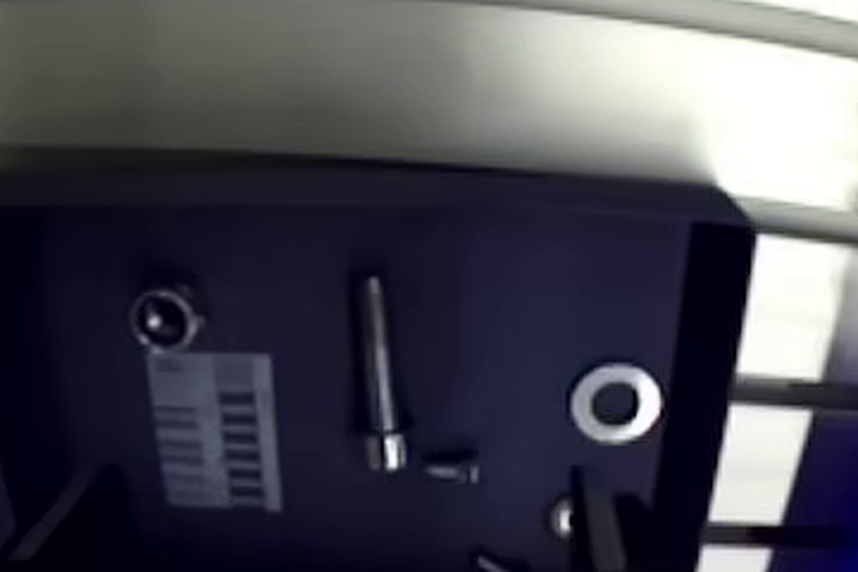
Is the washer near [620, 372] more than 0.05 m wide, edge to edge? No.
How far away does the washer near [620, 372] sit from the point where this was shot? About 23.7 cm.
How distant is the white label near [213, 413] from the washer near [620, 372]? About 11.1 cm.
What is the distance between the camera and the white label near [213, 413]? About 24.4 cm.
